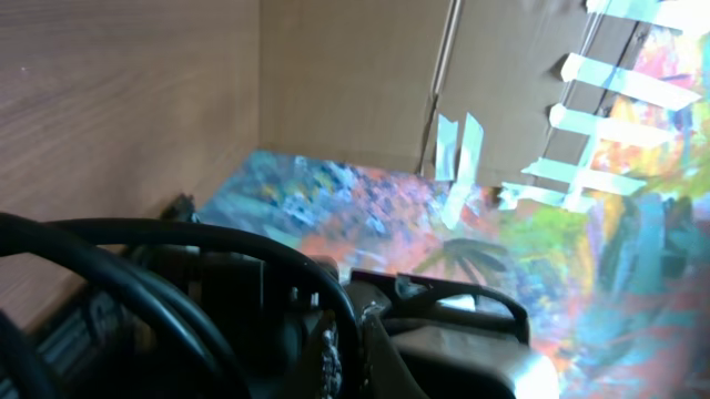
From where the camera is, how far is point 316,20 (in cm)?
82.3

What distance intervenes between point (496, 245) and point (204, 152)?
2.841 feet

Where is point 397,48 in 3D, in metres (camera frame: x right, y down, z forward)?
(0.098, -0.356, 0.844)

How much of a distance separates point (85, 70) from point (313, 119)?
61.2 centimetres

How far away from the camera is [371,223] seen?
1091mm

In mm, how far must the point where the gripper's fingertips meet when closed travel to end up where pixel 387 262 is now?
1081

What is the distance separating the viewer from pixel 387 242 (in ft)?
3.671

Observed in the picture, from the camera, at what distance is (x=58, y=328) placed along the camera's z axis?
349mm

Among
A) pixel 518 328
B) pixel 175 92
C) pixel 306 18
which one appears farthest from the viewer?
pixel 306 18

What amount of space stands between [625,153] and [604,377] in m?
0.931

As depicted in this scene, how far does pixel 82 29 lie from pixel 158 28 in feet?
0.416

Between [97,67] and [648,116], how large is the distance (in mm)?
1114

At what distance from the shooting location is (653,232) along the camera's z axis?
3.402 feet

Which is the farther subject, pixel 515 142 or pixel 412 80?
pixel 515 142

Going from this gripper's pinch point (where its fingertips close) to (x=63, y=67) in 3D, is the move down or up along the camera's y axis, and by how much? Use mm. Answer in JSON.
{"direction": "up", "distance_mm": 155}

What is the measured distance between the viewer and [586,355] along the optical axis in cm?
130.0

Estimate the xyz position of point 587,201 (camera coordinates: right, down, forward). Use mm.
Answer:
(650, 4, 1005)

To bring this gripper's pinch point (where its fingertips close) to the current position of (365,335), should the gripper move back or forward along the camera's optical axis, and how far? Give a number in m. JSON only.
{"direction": "back", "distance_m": 0.019}

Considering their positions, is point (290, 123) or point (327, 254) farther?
point (327, 254)

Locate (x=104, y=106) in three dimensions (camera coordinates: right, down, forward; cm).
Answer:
(-26.9, -10.0, 38.3)

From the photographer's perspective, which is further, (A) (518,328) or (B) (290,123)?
(B) (290,123)

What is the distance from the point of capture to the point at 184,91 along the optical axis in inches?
21.48

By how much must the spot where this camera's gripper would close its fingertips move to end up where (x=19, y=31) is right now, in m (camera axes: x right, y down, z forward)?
(-0.264, -0.166, 0.187)

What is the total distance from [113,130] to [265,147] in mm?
583

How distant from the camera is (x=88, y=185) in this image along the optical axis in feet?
1.236

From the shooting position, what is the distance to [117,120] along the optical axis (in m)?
0.406

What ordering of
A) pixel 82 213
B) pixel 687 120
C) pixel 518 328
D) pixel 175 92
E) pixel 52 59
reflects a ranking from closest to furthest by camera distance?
pixel 518 328, pixel 52 59, pixel 82 213, pixel 175 92, pixel 687 120
